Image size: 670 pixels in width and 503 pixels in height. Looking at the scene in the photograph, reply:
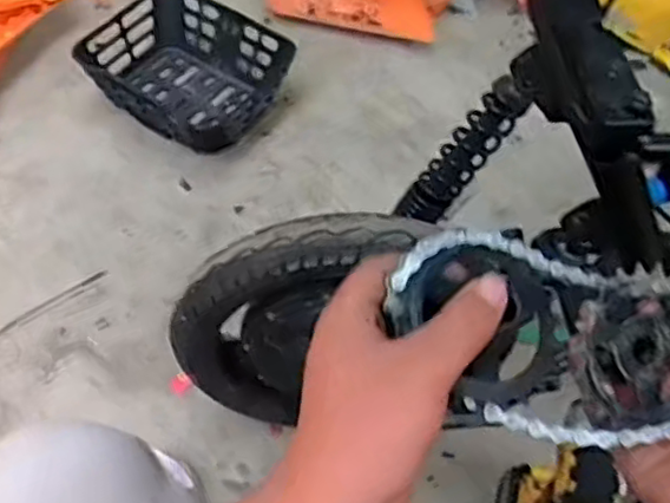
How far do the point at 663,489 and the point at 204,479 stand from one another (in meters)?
0.676

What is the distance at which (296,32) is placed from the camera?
1.378 meters

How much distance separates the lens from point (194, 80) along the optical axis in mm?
1289

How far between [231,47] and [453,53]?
0.379m

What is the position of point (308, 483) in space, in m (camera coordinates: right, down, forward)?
(-0.012, 0.098, 0.317)

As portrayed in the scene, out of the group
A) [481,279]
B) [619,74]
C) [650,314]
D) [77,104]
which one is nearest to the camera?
[481,279]

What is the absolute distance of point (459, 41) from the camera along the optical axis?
4.328 feet

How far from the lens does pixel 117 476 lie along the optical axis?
0.444 meters

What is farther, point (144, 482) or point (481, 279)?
point (144, 482)

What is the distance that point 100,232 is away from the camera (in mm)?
1153

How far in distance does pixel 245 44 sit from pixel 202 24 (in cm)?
9.7

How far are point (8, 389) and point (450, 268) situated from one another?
78.9cm

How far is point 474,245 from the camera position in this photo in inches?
15.51

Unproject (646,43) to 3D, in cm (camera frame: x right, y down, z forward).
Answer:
(46.9, -31.6, 120.8)

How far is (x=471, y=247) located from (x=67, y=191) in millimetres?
933

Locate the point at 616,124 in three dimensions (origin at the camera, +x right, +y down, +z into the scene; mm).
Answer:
(174, -79, 495)

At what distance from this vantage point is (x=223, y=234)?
3.722ft

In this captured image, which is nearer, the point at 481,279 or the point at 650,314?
the point at 481,279

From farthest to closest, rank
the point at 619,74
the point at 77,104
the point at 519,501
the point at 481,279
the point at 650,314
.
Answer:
the point at 77,104, the point at 519,501, the point at 619,74, the point at 650,314, the point at 481,279

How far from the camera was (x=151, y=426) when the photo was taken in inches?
38.76

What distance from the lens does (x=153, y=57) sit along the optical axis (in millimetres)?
1285

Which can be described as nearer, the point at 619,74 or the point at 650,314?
the point at 650,314

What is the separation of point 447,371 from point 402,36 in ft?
3.594
